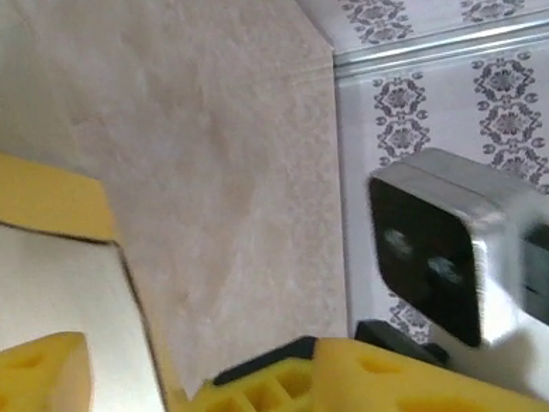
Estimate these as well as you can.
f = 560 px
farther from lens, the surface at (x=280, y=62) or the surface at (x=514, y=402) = surface at (x=280, y=62)
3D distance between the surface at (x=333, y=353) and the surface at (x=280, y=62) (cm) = 51.2
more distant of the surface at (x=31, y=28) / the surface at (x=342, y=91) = surface at (x=342, y=91)
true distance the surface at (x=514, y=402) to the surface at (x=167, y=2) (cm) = 35.2
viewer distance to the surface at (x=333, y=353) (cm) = 8.8
